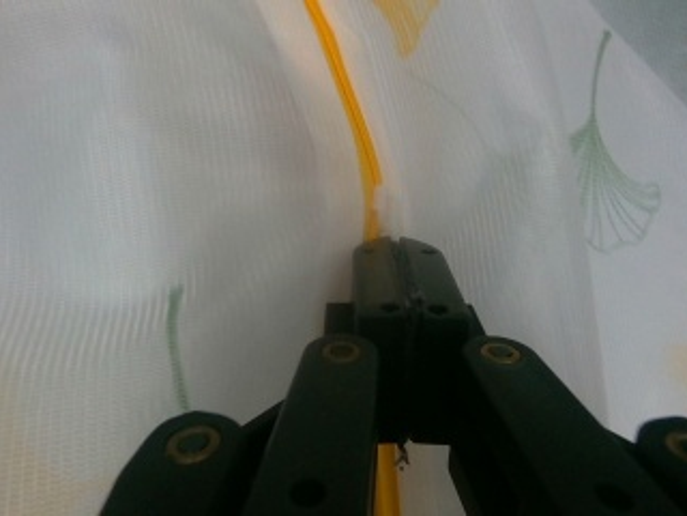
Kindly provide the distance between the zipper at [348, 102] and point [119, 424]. Somewhere around 9.6 centimetres.
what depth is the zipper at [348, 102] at The zipper at [348, 102] sits about 11.1 centimetres away.
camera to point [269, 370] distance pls Its depth is about 10.4 centimetres.
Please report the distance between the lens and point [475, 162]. Its depth is about 11.8 centimetres.
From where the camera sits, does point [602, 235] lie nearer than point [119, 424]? No.
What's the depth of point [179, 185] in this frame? Its depth is about 10.0 centimetres.
